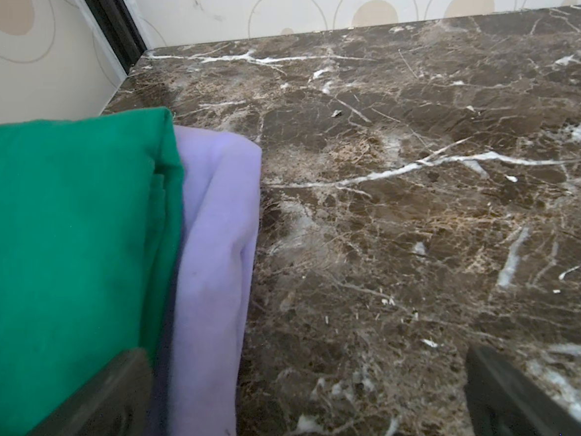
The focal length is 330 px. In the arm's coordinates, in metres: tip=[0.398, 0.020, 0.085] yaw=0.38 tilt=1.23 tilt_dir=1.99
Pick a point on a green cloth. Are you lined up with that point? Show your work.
Green cloth: at (8, 232)
Spot straight below the gripper: (326, 417)
Gap right in the picture ~ -0.124 m
Gap up in the picture ~ 0.051 m
Picture right, in the arm's axes = (cos(yaw), sin(yaw)) = (cos(0.38), sin(0.38)) = (0.929, 0.371)
Picture up, in the arm's axes = (-sin(yaw), cos(yaw)) = (-0.371, 0.929)
Move = gap right * picture right + gap up * picture up = -0.124 * (0.929, 0.371) + 0.051 * (-0.371, 0.929) = (-0.134, 0.001) m
New position = tip + move = (0.398, 0.020) + (-0.134, 0.001) = (0.264, 0.021) m
Distance to move = sqrt((-0.134)**2 + 0.001**2) = 0.134 m
Lined up (within 0.02 m)? 0.134 >= 0.02, so no
